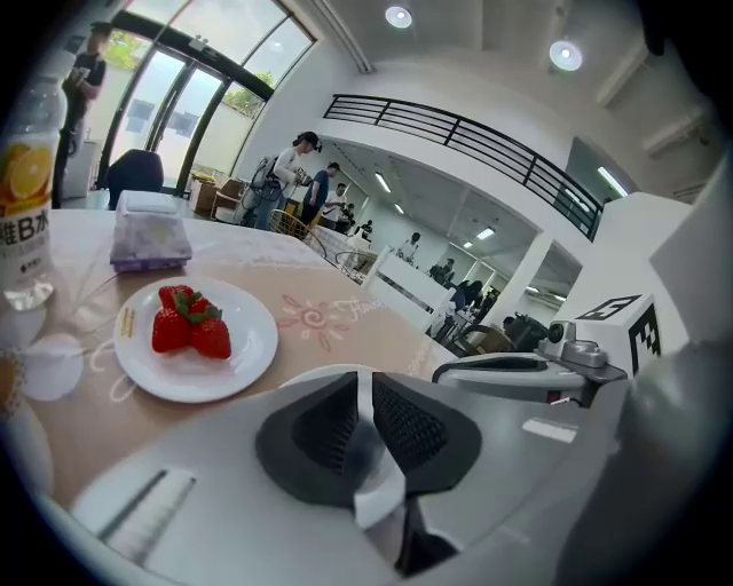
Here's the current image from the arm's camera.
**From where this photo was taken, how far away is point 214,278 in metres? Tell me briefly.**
Approximately 0.19 m.

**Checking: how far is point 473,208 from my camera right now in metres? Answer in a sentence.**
It's roughly 3.13 m from the lens.

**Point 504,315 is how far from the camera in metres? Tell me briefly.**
Close to 2.25 m.

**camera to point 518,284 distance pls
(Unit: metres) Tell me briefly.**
Roughly 2.18 m from the viewpoint.

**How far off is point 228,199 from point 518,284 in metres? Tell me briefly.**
About 4.79 m, straight-line.

